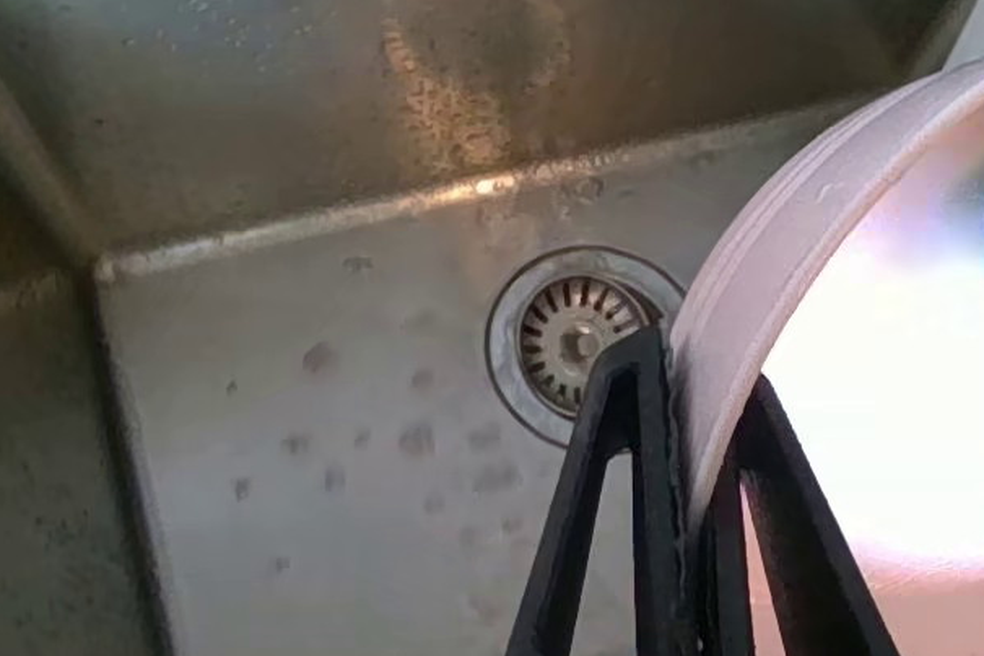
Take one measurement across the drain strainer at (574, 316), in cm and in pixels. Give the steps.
Physical size ≈ 10.2 cm
Opposite edges: (505, 401), (626, 254)
Apparent size = sqrt((626 - 505)^2 + (401 - 254)^2) = 190 px
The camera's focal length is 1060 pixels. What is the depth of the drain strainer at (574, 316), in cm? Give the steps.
Depth = focal length * physical size / apparent size = 1060 * 10.2 / 190 = 56.9 cm
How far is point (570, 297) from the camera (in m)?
0.546
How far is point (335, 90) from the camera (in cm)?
46.0
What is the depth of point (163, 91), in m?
0.429
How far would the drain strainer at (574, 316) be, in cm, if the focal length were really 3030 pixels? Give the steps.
Depth = focal length * physical size / apparent size = 3030 * 10.2 / 190 = 162.7 cm
